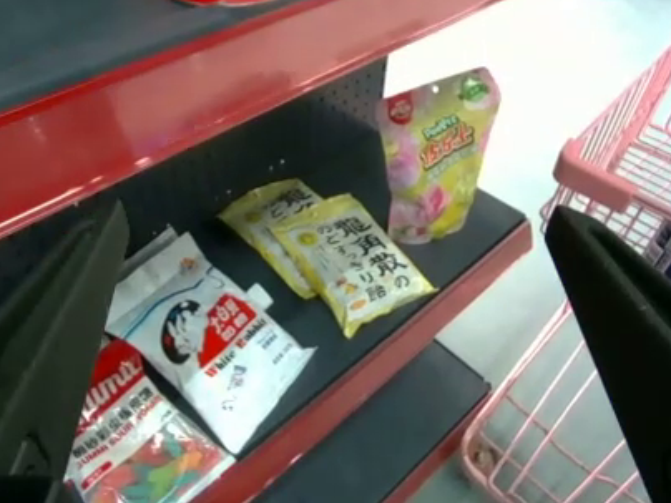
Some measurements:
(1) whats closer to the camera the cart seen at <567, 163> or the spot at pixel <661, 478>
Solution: spot at pixel <661, 478>
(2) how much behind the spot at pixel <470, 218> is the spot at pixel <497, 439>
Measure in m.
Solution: 0.267
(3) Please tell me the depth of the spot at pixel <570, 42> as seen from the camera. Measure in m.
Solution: 2.335
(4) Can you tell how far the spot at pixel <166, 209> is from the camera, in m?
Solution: 0.670
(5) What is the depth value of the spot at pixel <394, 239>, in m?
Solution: 0.719
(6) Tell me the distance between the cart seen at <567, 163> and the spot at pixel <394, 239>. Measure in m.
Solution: 0.250
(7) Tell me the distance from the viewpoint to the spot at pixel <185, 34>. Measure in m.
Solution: 0.228
